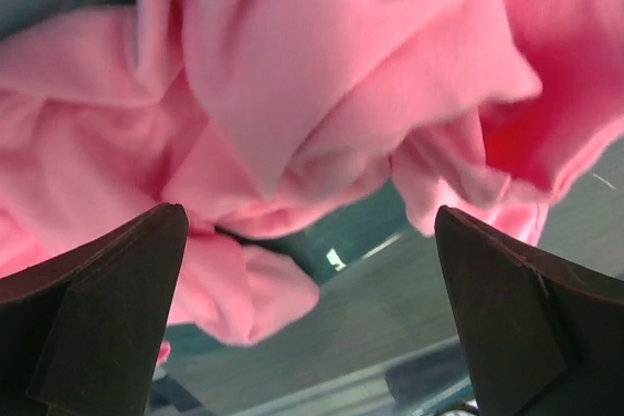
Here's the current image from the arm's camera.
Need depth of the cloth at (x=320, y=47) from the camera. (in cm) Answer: 9
